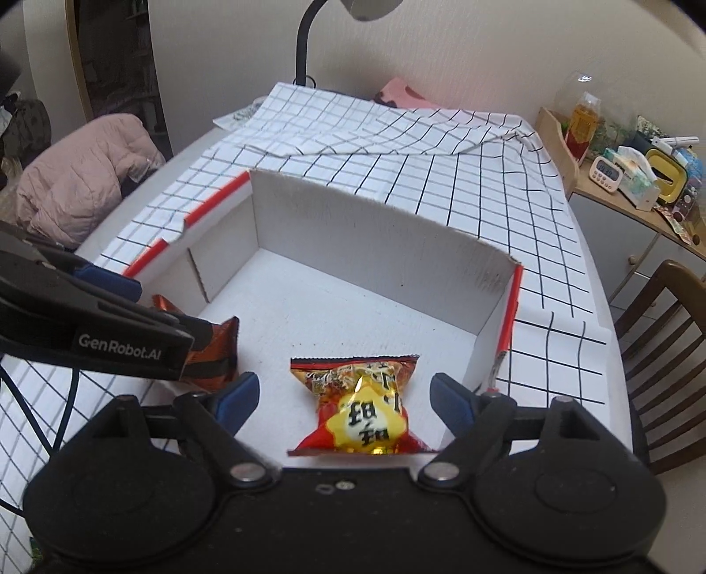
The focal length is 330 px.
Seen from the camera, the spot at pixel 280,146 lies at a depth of 545 mm.
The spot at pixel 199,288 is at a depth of 312 mm.
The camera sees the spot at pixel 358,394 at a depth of 216 mm.
